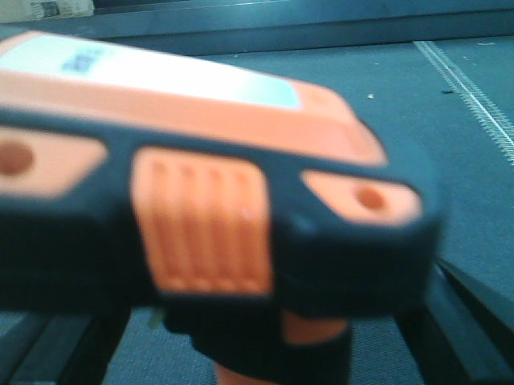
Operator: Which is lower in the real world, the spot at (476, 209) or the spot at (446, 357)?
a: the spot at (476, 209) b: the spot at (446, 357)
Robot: a
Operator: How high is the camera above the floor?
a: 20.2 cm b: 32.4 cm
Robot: a
